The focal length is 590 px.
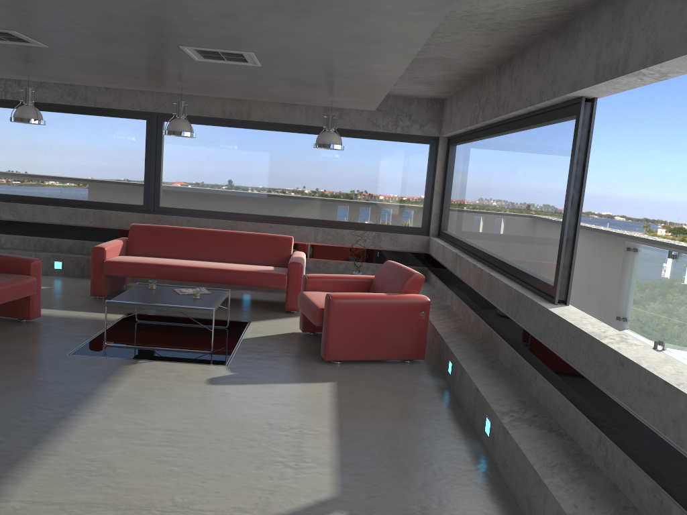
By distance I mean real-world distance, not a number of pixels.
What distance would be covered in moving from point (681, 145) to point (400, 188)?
12496mm

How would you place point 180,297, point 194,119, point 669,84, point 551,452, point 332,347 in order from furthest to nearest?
point 669,84
point 194,119
point 180,297
point 332,347
point 551,452

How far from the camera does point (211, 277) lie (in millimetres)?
7292

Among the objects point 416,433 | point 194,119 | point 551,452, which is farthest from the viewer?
point 194,119

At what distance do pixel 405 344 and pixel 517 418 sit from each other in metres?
1.98

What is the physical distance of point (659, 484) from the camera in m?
2.71

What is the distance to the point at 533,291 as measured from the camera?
15.8ft

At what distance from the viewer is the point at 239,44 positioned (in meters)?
4.27

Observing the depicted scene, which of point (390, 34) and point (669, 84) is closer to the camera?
point (390, 34)

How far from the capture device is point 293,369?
212 inches

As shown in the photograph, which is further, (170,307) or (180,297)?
(180,297)

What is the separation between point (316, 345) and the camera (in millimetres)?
6196

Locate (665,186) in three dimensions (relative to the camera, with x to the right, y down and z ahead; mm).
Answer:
(9579, -2123, 17679)

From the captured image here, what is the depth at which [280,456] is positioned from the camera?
3.73 metres

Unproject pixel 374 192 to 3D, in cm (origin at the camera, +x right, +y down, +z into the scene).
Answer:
(46, -99, 904)

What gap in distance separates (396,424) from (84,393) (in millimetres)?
2339

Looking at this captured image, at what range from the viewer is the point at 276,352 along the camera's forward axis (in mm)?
5854

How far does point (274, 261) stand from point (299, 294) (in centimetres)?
185

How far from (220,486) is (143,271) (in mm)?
4447

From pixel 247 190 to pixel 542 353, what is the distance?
581 centimetres

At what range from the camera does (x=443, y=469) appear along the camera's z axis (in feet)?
12.3

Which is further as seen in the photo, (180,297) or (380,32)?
(180,297)

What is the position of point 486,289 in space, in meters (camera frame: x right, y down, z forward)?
(1.38, 0.31, 5.75)
